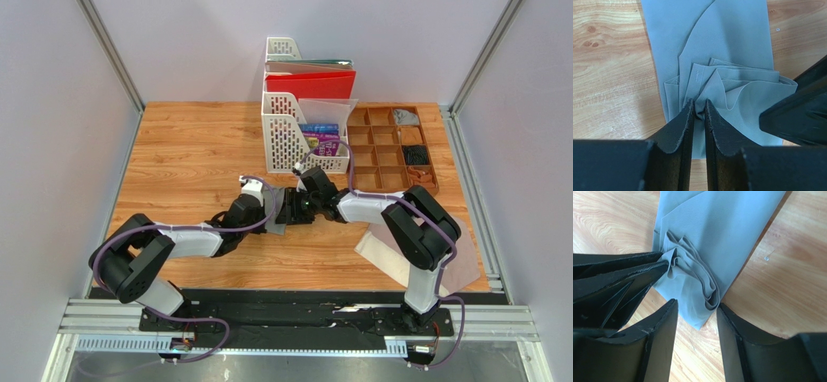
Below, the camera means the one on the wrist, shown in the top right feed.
Lining my fingers up with the grey underwear @ column 718, row 20 takes a sideways move of 0.014 metres to the right.
For the fingertips to be even with the grey underwear @ column 718, row 20, the arm must advance 0.055 metres.
